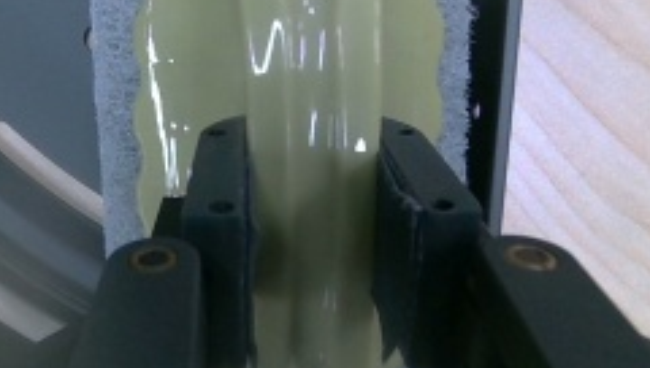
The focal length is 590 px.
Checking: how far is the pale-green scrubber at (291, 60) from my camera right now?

88mm.

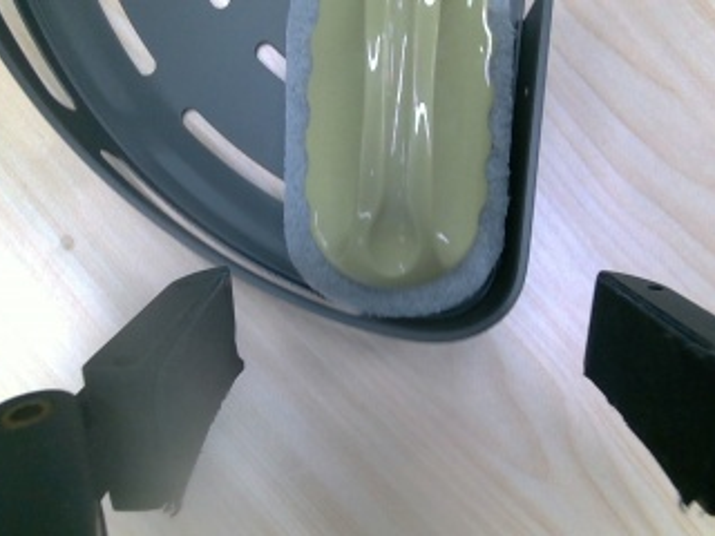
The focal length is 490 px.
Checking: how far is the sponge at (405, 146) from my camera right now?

149mm.

